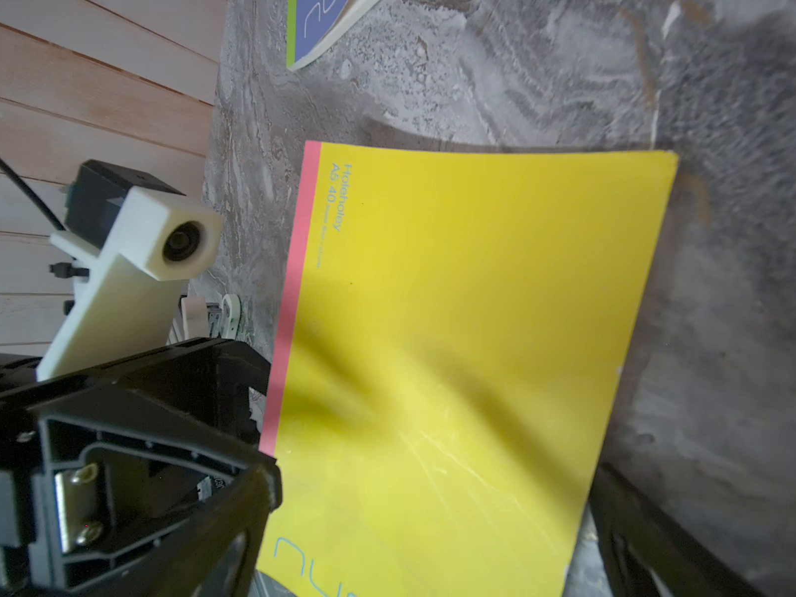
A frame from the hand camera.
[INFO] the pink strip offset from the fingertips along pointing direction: 97 millimetres
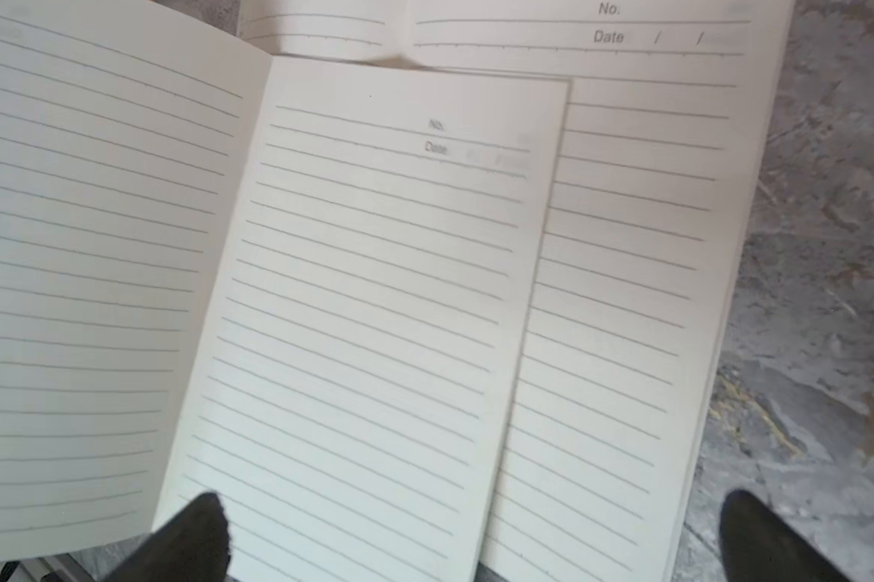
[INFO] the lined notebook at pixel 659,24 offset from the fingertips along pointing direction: 104 millimetres
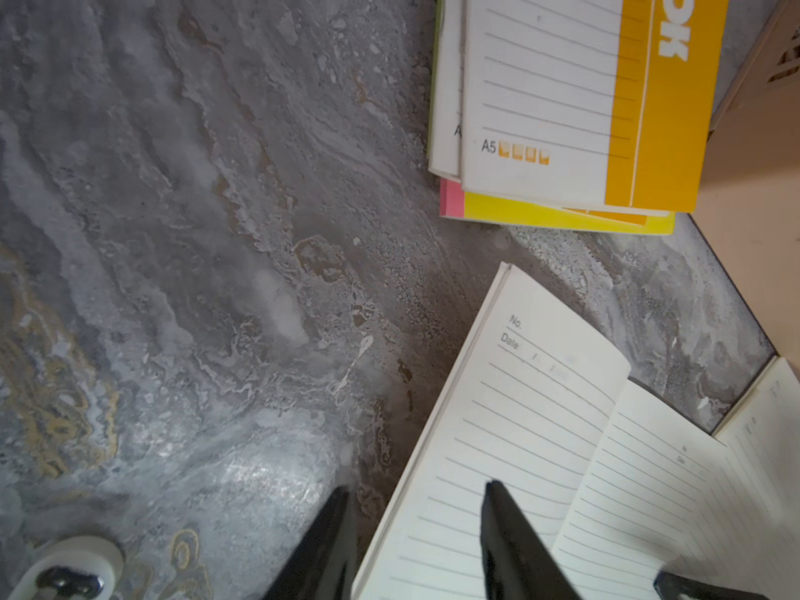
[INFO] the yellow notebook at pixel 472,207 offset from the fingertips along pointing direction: 85 millimetres
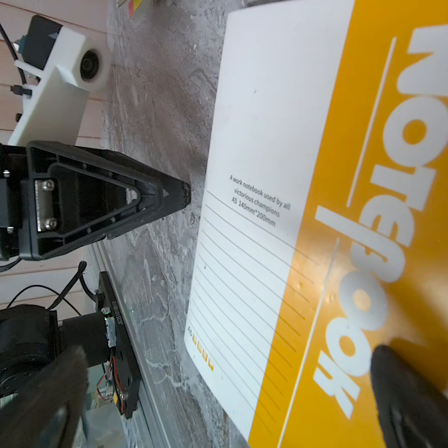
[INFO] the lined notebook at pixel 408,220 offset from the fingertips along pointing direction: 13 millimetres
